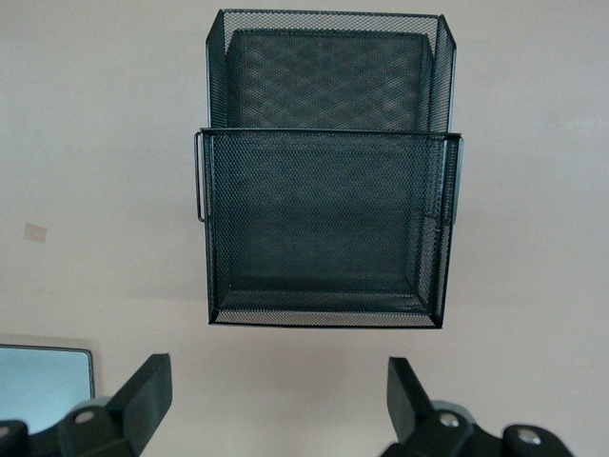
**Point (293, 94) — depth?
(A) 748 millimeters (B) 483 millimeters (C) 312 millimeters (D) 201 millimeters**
(B)

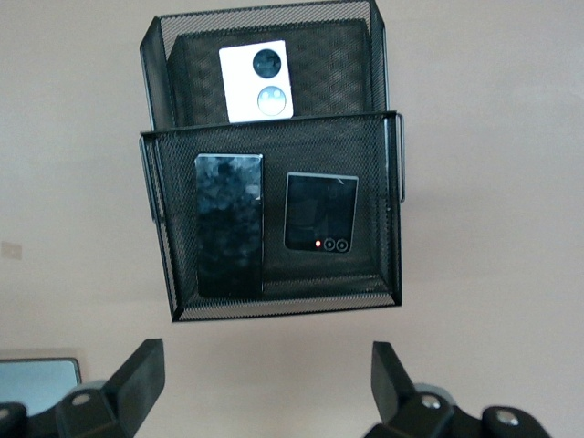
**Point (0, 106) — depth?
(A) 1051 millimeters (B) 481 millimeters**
(B)

